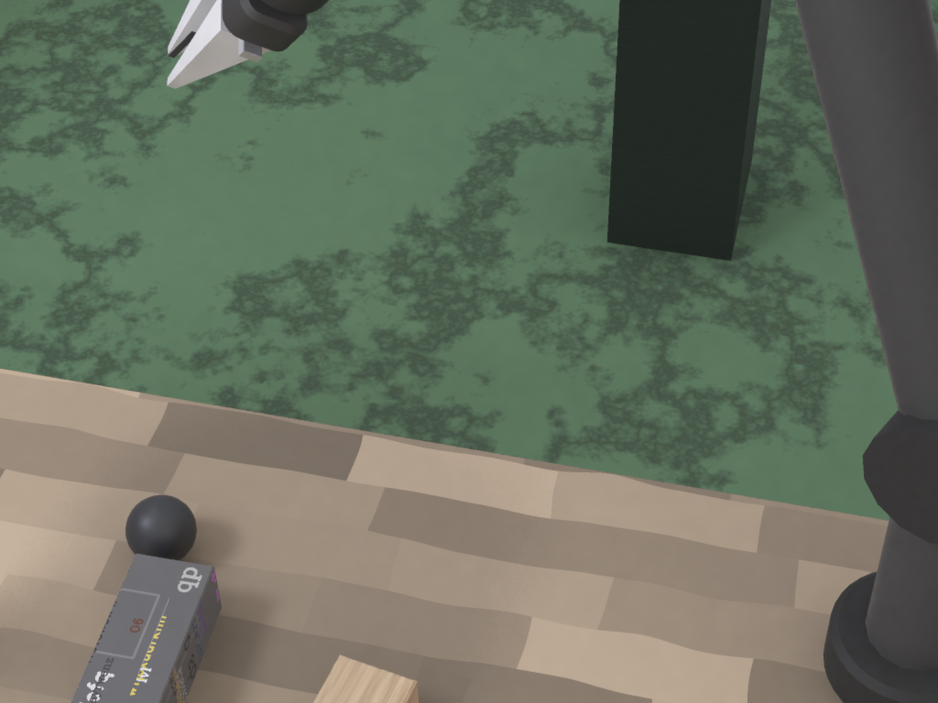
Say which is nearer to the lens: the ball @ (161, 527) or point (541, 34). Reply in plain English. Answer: The ball @ (161, 527) is nearer.
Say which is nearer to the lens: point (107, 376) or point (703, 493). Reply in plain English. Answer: Point (703, 493) is nearer.
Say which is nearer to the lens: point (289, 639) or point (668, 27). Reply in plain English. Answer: Point (289, 639) is nearer.
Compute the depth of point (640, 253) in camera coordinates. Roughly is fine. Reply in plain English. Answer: It's 2.3 m away.
